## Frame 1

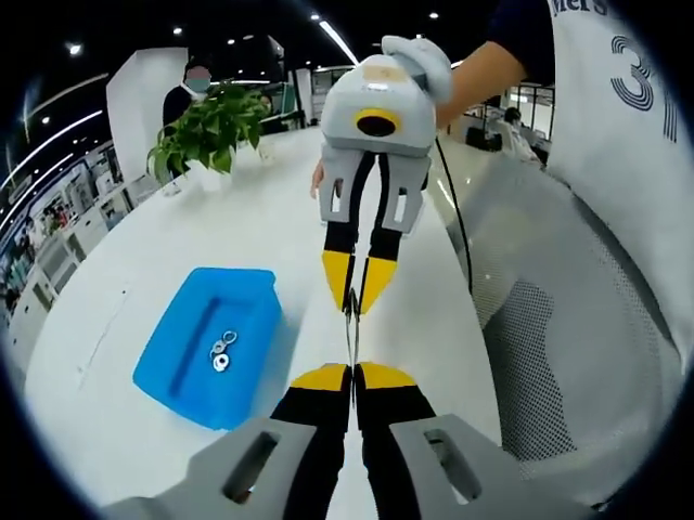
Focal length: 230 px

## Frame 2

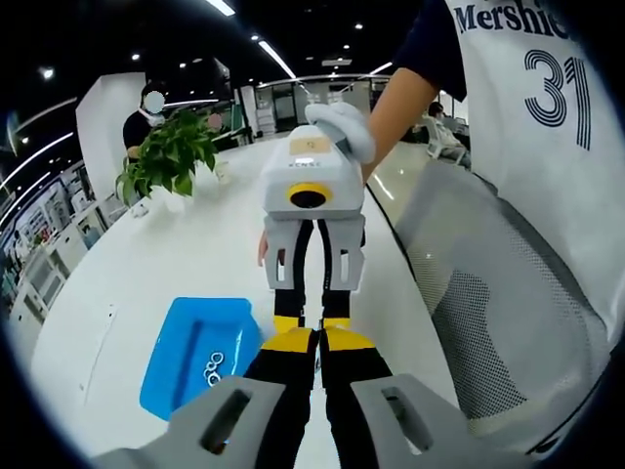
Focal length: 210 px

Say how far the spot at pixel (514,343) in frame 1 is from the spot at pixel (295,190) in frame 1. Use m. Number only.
0.559

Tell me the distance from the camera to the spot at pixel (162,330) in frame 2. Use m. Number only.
0.184

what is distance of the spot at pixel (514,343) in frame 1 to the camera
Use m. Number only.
0.226

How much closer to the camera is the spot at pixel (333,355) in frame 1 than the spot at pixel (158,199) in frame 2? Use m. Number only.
0.560

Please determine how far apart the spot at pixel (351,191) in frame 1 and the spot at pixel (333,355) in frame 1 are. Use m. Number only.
0.158

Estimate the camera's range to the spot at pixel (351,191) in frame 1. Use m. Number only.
0.157

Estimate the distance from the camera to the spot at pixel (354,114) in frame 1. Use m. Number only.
0.107

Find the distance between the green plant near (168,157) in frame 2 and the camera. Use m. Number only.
0.429

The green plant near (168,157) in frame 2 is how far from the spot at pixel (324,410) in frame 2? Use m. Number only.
0.632

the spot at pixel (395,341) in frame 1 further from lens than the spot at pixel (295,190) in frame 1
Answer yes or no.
No

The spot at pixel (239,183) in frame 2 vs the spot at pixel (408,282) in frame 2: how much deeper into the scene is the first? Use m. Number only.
0.451

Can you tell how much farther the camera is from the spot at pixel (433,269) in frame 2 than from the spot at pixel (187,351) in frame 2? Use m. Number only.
0.086

